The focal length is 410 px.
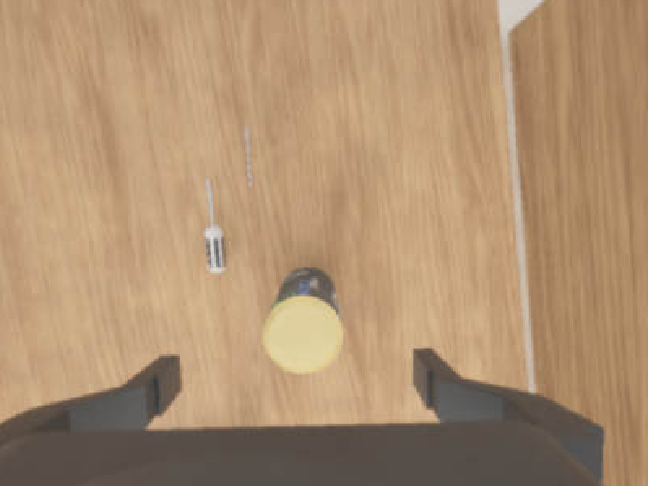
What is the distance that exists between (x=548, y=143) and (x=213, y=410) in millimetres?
824

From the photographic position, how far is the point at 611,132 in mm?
681

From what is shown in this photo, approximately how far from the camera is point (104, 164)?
388 millimetres

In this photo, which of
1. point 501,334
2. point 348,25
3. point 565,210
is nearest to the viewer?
point 348,25

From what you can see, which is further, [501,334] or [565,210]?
[565,210]

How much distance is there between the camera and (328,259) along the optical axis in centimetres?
39.9

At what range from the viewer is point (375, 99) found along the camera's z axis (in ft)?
1.26

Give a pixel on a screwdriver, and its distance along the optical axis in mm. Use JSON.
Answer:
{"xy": [215, 239], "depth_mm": 381}

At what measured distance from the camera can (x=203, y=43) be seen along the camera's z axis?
1.243 feet

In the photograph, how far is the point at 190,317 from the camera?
1.324 ft

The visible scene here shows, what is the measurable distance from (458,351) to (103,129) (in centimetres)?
40.1

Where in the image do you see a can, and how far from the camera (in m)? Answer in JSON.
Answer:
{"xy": [304, 322], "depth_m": 0.268}

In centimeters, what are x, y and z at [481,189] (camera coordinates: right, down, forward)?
(15.0, -5.0, 39.4)

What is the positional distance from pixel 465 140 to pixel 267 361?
286mm

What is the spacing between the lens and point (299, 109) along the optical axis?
1.264ft

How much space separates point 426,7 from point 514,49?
0.71 meters

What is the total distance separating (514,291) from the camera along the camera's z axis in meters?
0.40

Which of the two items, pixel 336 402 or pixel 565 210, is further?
pixel 565 210

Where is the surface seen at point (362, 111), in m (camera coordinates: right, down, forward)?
(0.036, -0.121, 0.386)
